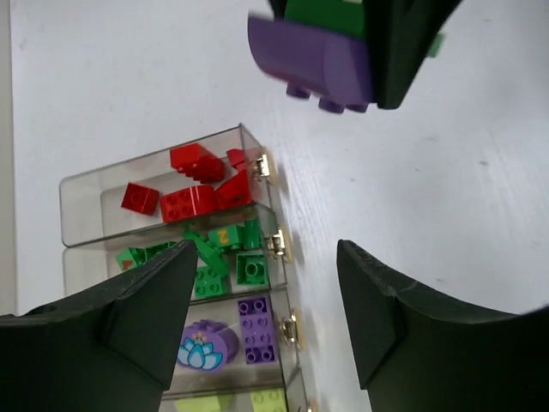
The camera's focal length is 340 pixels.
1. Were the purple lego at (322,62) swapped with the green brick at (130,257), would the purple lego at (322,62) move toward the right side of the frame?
no
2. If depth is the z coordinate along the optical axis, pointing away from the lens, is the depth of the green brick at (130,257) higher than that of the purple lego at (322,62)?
yes
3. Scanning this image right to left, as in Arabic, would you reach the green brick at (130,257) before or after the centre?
after
